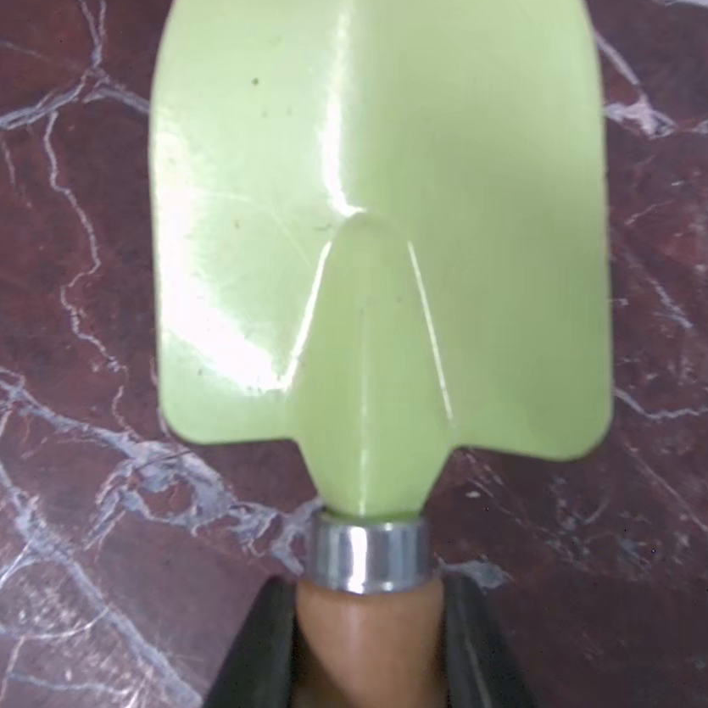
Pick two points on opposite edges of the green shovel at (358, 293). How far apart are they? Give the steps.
Physical size ~ 6.9 cm
Edge pixels: (157, 301), (607, 285)
Size in pixels = sqrt((607 - 157)**2 + (301 - 285)**2) = 450 px
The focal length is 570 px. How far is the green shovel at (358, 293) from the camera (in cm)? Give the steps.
Depth = focal length * physical size / size in pixels = 570 * 6.9 / 450 = 8.7 cm
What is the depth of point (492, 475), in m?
0.181
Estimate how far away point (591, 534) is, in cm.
17.9
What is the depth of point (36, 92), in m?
0.206
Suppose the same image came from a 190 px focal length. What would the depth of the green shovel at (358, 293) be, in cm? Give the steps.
Depth = focal length * physical size / size in pixels = 190 * 6.9 / 450 = 2.9 cm
